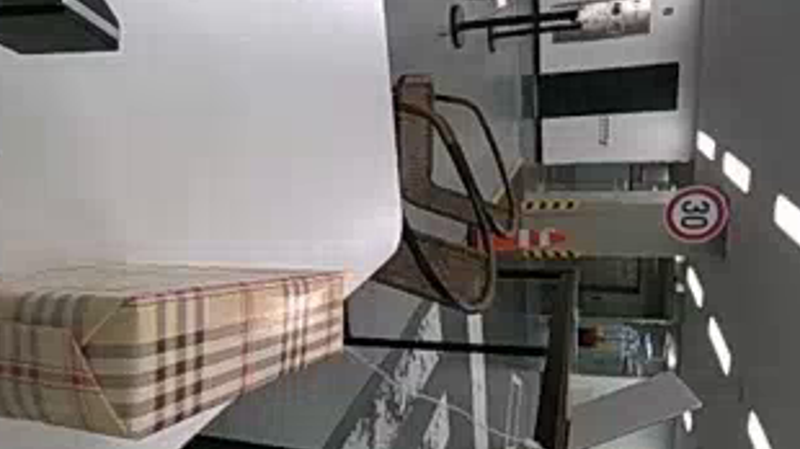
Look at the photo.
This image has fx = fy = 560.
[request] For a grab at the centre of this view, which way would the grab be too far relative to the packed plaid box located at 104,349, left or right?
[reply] right
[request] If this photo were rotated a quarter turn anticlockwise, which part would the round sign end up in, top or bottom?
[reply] top
